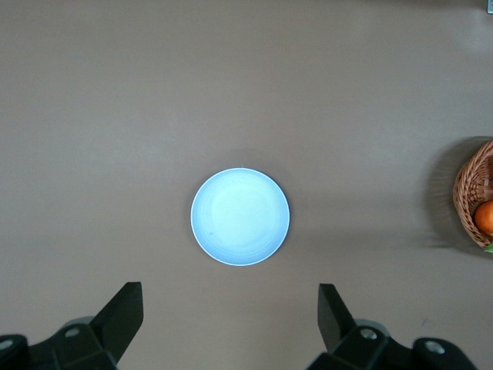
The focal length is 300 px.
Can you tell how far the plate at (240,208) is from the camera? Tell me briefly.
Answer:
61.9 centimetres, roughly.
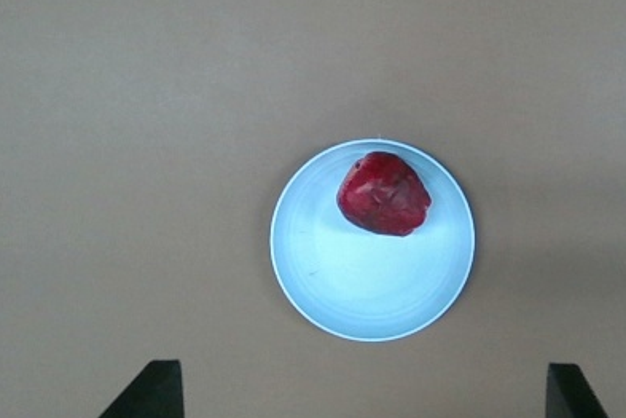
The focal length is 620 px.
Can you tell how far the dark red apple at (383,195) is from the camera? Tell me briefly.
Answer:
53.7 centimetres, roughly.
